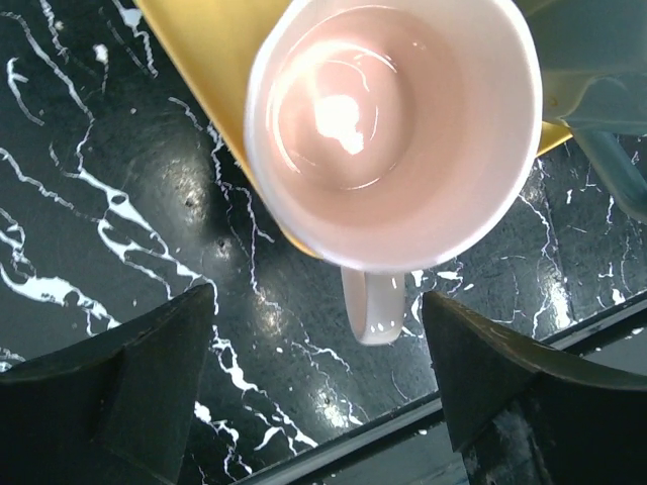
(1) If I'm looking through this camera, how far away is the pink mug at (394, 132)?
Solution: Looks like 194 mm.
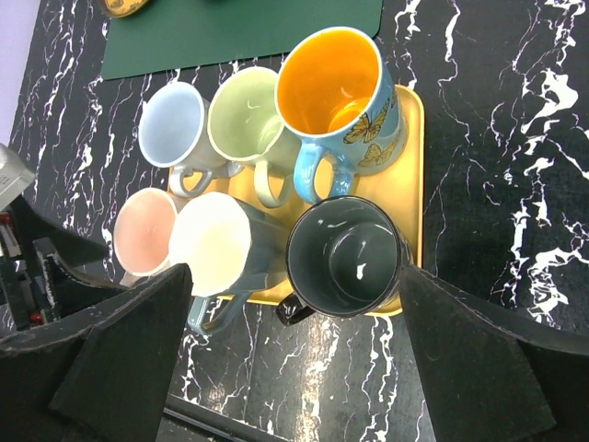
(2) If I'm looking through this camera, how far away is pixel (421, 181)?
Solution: Looks like 325 mm.
